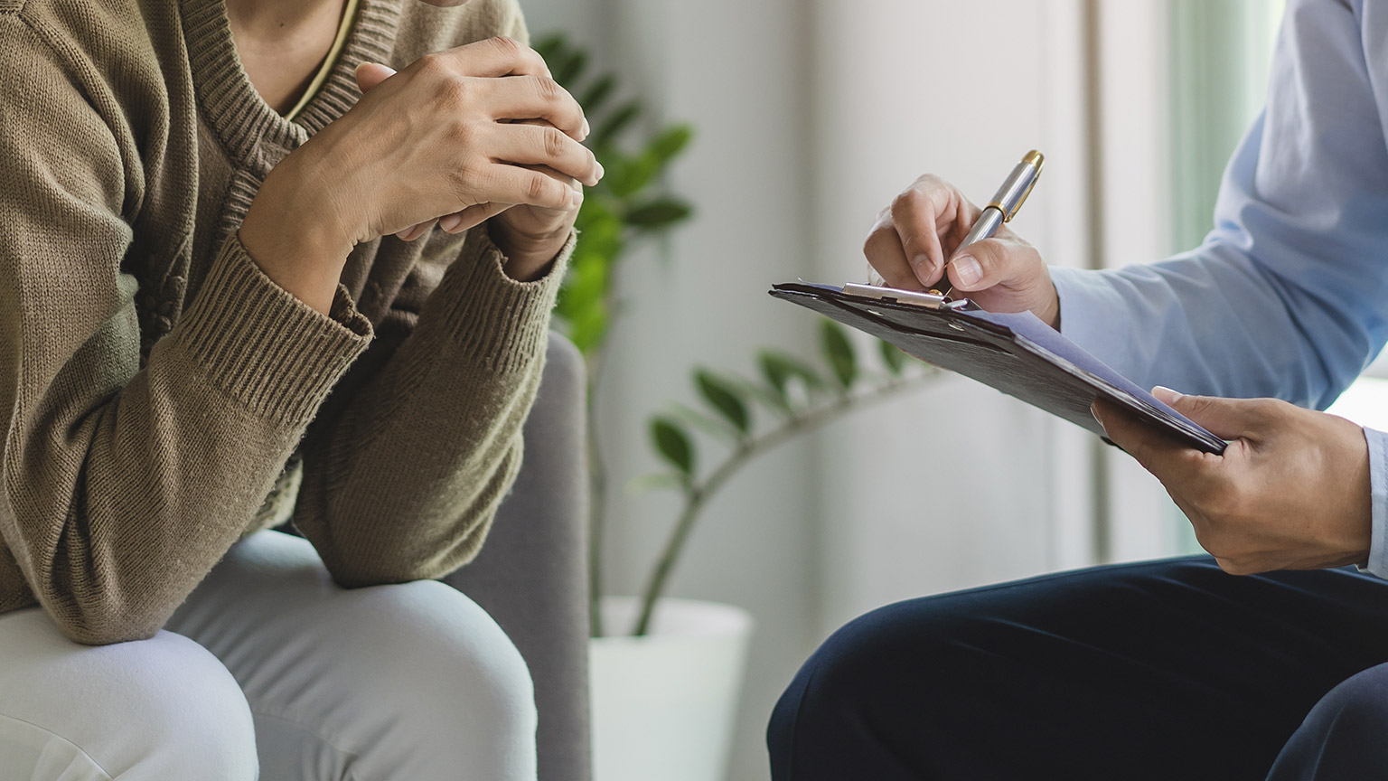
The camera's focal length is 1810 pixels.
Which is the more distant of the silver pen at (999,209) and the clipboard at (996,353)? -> the silver pen
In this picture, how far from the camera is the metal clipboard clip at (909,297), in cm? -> 108.3 centimeters
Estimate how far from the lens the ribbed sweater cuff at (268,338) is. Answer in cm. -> 115.1 centimeters
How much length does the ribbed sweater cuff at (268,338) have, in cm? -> 10.5 centimeters
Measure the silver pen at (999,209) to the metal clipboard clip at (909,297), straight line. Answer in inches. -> 8.7 inches
